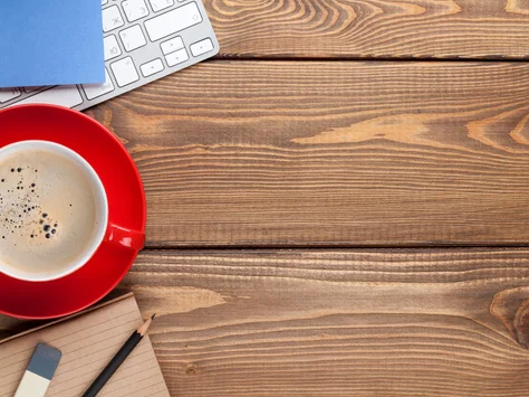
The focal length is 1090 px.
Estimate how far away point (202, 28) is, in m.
0.760
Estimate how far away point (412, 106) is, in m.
0.776
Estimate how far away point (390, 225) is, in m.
0.773
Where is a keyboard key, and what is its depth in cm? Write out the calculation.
Location: (56, 96)
Edges: (12, 104), (80, 94)
Apparent size = √((80 - 12)² + (104 - 94)²) = 69 px
True size ≈ 4.7 cm
Distance = focal length × true size / apparent size = 1090 × 4.7 / 69 = 74.2 cm
